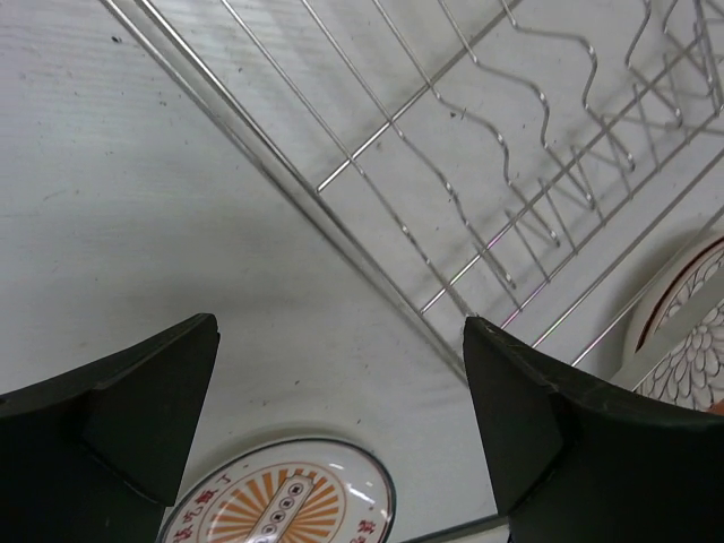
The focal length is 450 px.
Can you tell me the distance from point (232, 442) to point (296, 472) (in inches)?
2.15

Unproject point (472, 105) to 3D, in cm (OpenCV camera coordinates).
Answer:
(7.6, -10.9, 28.3)

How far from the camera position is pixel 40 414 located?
0.222 ft

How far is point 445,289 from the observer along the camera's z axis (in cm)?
32.2

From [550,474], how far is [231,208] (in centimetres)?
21.2

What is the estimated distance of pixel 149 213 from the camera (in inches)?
9.29

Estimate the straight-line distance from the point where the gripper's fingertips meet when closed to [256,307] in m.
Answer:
0.137

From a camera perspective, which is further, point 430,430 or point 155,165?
point 430,430

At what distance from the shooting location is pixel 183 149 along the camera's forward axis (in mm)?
232

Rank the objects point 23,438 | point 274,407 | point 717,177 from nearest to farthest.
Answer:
point 23,438 < point 274,407 < point 717,177

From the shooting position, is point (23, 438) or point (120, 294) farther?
point (120, 294)

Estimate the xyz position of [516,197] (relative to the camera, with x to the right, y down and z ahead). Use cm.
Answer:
(11.7, -5.6, 31.9)

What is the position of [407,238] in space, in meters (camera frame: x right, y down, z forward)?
(0.036, -0.025, 0.296)

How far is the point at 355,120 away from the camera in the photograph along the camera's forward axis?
259 mm

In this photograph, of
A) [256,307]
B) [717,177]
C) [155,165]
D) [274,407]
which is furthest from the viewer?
[717,177]

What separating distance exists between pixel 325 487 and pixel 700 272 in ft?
1.147

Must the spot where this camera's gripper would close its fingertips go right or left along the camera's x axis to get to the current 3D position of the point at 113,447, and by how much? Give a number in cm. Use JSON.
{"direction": "left", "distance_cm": 4.2}

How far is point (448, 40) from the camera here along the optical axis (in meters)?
0.263

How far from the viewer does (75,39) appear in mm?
202

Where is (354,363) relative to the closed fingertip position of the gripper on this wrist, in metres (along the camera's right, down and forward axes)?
(0.006, 0.045, 0.165)

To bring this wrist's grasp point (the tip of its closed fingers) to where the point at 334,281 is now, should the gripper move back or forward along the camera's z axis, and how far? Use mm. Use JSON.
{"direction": "forward", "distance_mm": 138}

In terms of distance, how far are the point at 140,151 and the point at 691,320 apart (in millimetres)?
332

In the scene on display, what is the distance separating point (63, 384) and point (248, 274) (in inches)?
7.13

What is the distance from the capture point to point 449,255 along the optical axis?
0.314 metres

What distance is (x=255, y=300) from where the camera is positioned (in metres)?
0.273

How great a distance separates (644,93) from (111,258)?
38.0 centimetres

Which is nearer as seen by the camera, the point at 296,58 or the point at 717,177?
the point at 296,58
